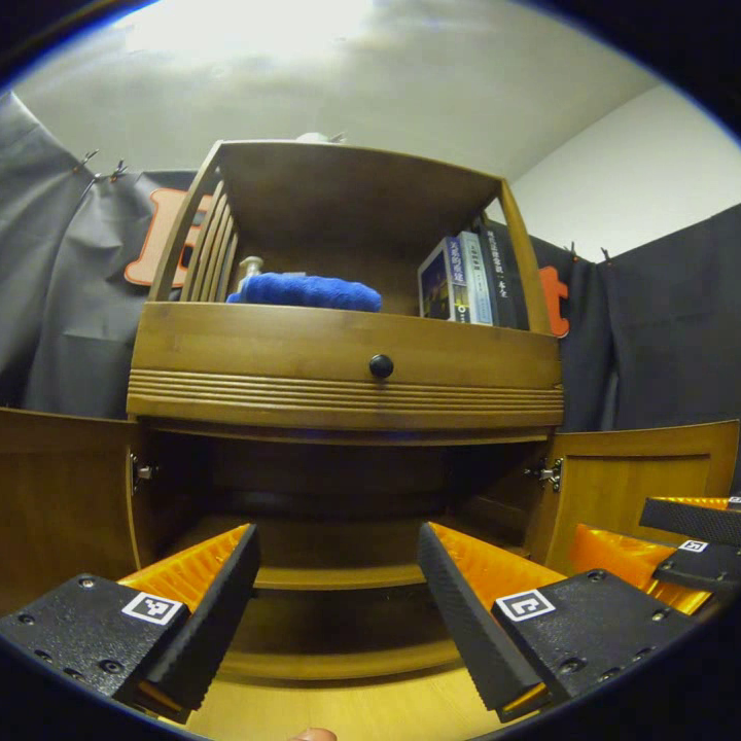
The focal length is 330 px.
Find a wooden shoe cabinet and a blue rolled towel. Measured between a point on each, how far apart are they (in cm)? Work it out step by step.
Wooden shoe cabinet: at (350, 385), depth ≈ 32.6 cm
Blue rolled towel: at (310, 292), depth ≈ 37.4 cm
Gap across the image ≈ 12.9 cm
Depth gap = 37.4 − 32.6 = 4.8 cm
Straight-line distance = √(gap across the image² + depth gap²) = √(12.9² + 4.8²) = 13.8 cm
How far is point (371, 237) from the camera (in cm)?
72.4
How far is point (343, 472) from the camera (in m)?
0.62
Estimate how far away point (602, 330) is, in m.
0.78
